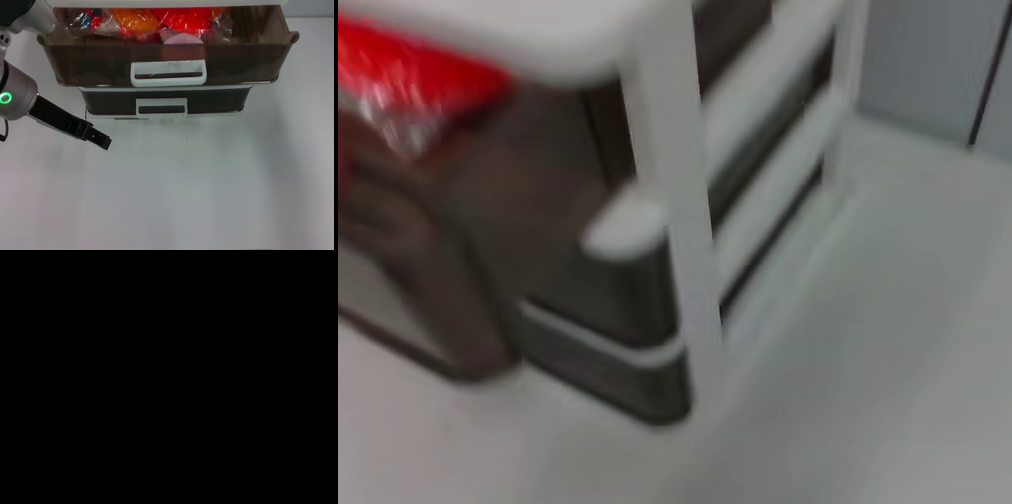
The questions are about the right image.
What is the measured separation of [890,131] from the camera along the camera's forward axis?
57.3 centimetres

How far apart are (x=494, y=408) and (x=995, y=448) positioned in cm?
29.2

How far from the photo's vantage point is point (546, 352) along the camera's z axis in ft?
1.285

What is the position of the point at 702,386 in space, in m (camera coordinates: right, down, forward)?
(0.015, 0.071, 0.414)

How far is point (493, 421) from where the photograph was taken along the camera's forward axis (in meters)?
0.467

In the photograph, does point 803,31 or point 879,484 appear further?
point 879,484

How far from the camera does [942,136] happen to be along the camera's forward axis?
22.39 inches

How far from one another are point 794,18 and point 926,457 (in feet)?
0.857

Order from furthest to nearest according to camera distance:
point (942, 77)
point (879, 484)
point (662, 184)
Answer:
point (942, 77)
point (879, 484)
point (662, 184)

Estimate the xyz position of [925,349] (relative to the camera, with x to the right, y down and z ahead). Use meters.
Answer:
(0.154, 0.060, 0.489)

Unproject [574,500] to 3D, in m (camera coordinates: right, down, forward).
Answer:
(-0.057, 0.140, 0.443)

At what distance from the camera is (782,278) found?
1.612 ft

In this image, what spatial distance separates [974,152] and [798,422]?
0.243 meters

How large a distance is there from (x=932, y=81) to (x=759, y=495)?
0.304 meters

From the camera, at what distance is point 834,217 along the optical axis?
0.534m

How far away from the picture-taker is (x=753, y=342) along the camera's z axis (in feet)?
1.591

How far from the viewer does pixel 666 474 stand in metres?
0.450

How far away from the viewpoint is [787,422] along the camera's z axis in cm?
46.6

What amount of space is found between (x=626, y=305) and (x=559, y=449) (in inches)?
6.85

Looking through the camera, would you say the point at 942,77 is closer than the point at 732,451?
No

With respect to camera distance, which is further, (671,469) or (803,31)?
(671,469)

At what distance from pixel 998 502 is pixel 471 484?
0.966 ft

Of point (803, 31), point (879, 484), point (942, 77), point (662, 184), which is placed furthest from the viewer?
point (942, 77)
